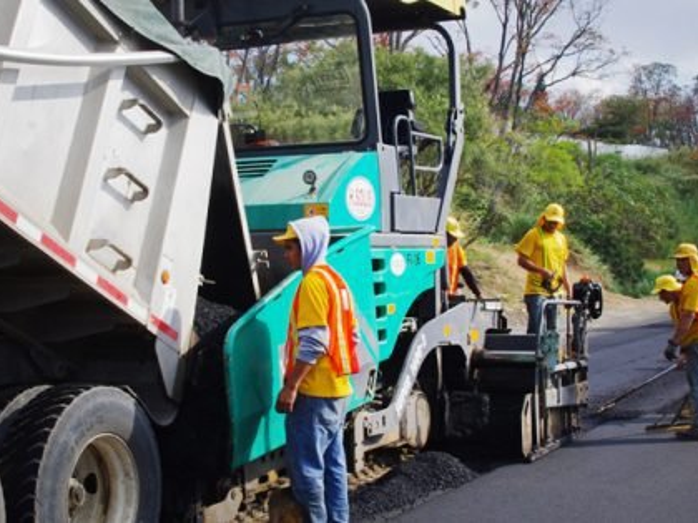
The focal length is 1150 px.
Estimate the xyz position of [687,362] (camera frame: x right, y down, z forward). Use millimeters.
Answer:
(2747, 825, 9573)

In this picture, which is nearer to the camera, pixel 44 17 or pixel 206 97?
pixel 44 17

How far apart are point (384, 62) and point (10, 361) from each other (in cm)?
1718

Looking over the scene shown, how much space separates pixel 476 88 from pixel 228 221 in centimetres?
1801

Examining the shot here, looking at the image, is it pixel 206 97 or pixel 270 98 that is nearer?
pixel 206 97

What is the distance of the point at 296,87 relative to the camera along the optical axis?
7028mm

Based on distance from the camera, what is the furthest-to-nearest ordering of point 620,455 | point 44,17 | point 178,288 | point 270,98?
point 620,455, point 270,98, point 178,288, point 44,17

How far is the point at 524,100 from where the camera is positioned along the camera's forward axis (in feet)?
122

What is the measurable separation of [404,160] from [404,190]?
0.63 feet

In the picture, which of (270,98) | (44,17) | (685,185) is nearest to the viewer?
(44,17)

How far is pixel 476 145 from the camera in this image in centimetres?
2288

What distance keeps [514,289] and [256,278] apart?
63.2 ft

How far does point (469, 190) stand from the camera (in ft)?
78.4

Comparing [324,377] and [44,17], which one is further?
[324,377]

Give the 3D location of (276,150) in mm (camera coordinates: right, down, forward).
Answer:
(-431, -664, 6869)

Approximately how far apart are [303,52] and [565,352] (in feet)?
11.3

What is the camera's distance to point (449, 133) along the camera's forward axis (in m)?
7.64

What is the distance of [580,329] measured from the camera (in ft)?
30.5

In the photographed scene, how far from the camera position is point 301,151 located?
680cm

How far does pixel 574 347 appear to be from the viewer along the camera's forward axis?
30.3 ft

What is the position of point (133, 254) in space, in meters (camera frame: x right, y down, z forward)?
(-0.89, -0.03, 4.76)

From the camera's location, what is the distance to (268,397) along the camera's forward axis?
5.43 m

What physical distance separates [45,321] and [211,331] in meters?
0.77
